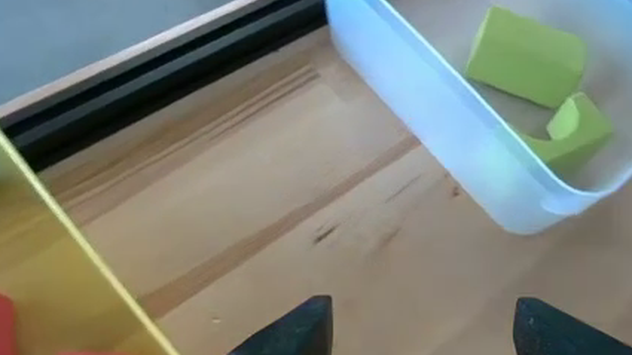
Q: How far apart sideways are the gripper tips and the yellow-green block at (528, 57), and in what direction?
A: Right 6.6 cm.
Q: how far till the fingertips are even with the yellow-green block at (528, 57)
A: 18.6 cm.
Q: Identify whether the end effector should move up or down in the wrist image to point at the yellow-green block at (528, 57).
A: Up.
